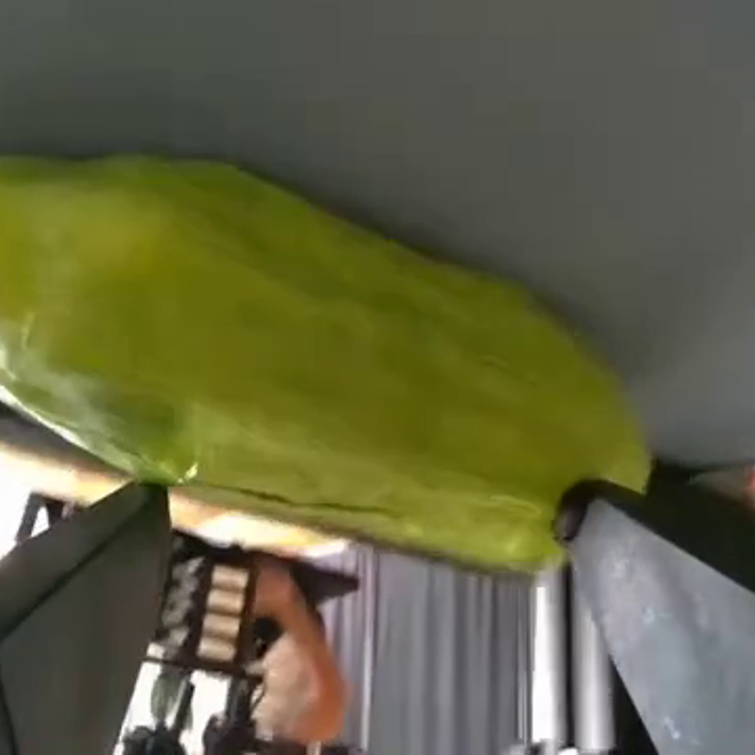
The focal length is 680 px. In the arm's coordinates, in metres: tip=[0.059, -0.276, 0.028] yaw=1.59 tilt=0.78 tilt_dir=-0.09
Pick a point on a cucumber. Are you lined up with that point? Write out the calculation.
Cucumber: pixel (267, 357)
Where the gripper would land if it went straight down: (374, 503)
Gap right in the image ≈ -0.016 m
Gap up in the image ≈ 0.031 m
Image right, in the arm's axes = (cos(yaw), sin(yaw)) = (cos(1.59), sin(1.59)) = (-0.019, 1.000)
Image up, in the arm's axes = (-sin(yaw), cos(yaw)) = (-1.000, -0.019)
Move = gap right × image right + gap up × image up = -0.016 × (-0.019, 1.000) + 0.031 × (-1.000, -0.019) = (-0.031, -0.017) m
Goal = tip + move = (0.059, -0.276) + (-0.031, -0.017) = (0.028, -0.293) m
Distance to move = √((-0.031)² + (-0.017)²) = 0.035 m
Lined up (within 0.02 m)? 0.035 ≥ 0.02, so no
